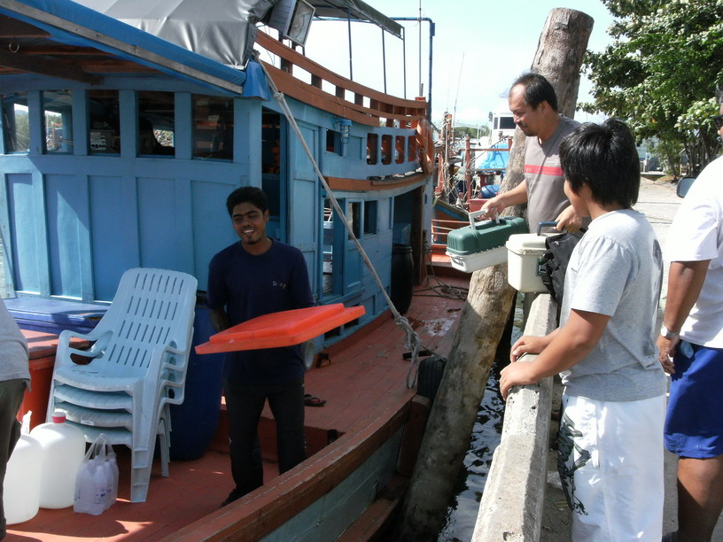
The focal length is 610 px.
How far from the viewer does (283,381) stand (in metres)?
3.36

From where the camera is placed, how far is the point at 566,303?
2.04 m

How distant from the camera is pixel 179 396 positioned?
3.85 m

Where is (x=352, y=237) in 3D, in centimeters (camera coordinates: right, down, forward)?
(-8, -29, 526)

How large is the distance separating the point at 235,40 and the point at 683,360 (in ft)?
11.8

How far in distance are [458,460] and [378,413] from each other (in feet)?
2.15

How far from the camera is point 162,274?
4227 millimetres

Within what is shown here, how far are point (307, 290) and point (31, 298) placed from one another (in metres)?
2.95

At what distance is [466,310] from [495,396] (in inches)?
173

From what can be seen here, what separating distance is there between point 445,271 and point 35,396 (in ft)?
26.0

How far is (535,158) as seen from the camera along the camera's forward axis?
11.2 ft

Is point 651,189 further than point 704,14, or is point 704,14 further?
point 651,189

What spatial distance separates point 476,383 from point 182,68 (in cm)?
283

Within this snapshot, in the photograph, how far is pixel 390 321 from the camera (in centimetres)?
755

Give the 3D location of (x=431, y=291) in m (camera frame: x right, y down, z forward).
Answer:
(1.13, 0.33, 9.70)

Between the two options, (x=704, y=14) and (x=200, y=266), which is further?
(x=704, y=14)

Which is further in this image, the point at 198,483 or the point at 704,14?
the point at 704,14

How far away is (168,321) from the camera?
4039 mm

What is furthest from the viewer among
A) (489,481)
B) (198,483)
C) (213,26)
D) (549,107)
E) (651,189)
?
(651,189)

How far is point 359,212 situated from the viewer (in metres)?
6.70

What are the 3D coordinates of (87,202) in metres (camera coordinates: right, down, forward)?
(-2.17, -0.54, 4.82)

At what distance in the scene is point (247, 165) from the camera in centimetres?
447

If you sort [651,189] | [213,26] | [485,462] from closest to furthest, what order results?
[213,26], [485,462], [651,189]
